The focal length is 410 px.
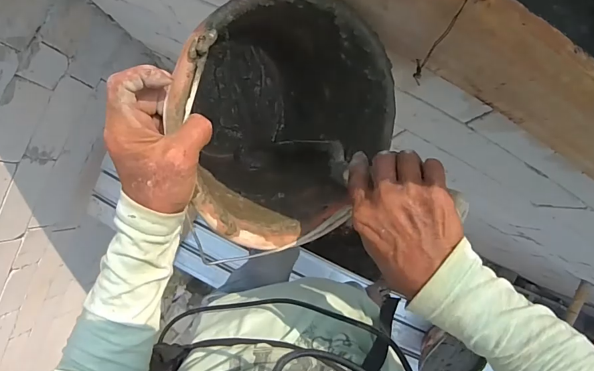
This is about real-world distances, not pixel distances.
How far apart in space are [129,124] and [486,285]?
0.956 ft

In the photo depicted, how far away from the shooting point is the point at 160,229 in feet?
0.996

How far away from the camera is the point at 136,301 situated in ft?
1.065

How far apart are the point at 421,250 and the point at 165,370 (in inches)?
12.57

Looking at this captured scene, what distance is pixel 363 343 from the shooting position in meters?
0.488

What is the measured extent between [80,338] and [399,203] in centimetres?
29.9

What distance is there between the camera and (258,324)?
0.471 meters

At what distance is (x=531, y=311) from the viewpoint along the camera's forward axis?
0.276m

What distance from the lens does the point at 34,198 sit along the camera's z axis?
121.8 cm

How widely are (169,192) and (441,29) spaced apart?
0.901ft

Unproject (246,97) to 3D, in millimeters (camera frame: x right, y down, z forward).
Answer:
(-62, -111, 504)

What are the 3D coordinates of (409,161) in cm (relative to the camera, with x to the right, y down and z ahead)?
(9.5, -1.9, 33.7)

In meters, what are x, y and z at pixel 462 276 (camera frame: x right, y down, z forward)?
(0.126, 0.069, 0.287)

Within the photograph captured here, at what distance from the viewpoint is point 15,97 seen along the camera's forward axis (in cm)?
88.0

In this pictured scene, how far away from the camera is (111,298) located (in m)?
0.312

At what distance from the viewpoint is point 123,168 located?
28.3cm
